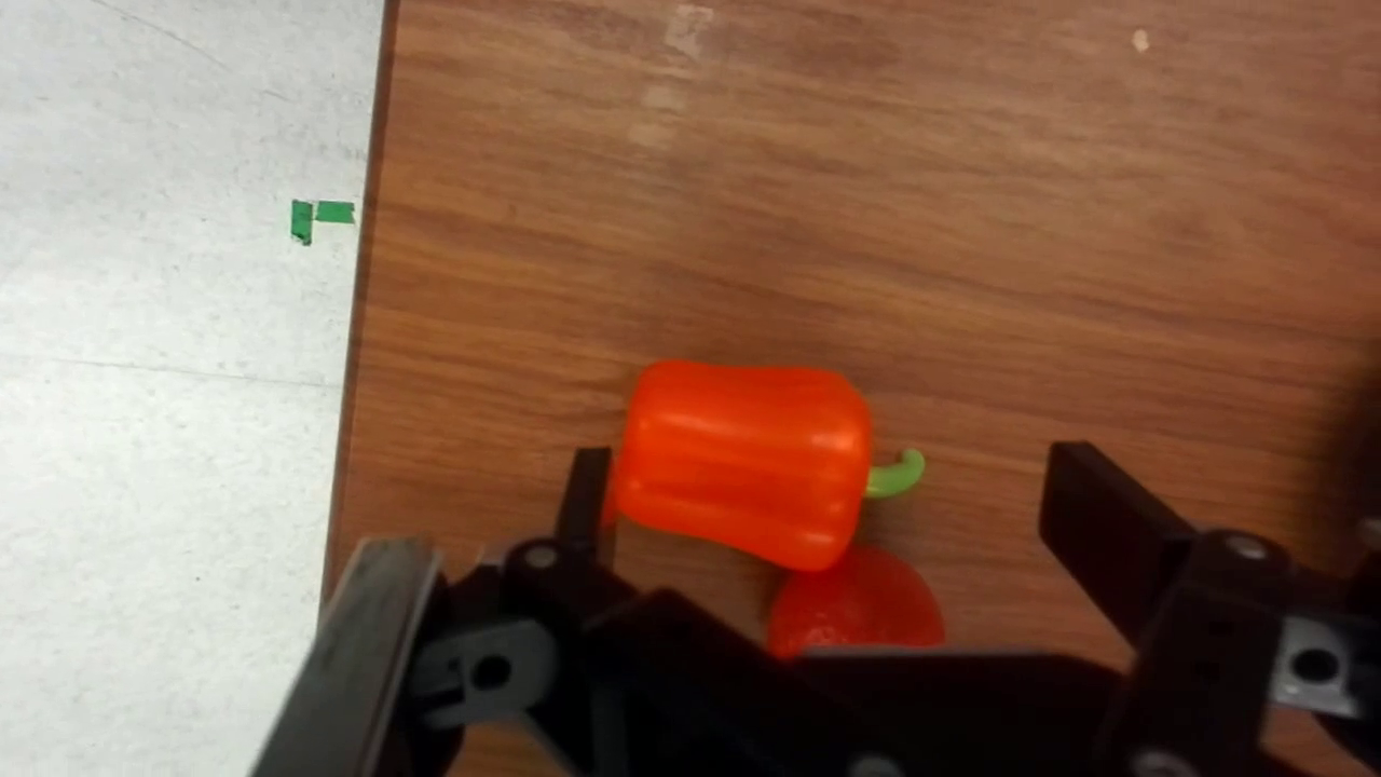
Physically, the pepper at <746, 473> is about 0.063 m in length.
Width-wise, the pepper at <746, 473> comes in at 0.043 m.
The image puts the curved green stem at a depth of 0.185 m.
